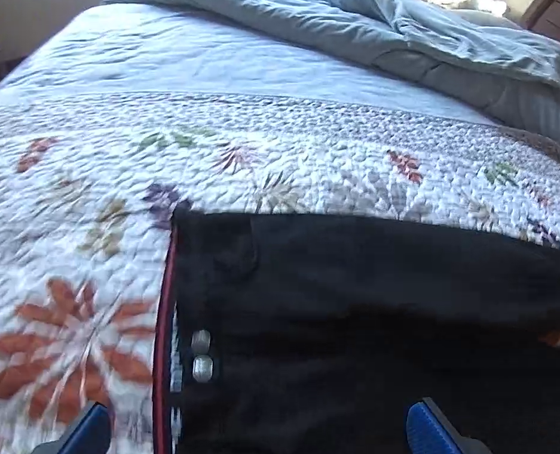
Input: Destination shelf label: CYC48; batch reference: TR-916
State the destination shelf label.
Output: The destination shelf label is CYC48.
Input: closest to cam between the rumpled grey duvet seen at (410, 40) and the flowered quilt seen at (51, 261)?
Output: flowered quilt
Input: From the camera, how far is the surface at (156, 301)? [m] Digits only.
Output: 0.339
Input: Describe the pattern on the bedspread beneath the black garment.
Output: It has large, colourful flowers scattered over a pale, quilted background.
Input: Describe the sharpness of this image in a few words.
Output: Slightly soft and blurry.
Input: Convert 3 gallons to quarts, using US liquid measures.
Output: 3 US gallons equal 12 US quarts.
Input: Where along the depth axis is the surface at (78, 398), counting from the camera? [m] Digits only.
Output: 0.256
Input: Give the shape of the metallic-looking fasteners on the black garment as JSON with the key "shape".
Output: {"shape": "round"}
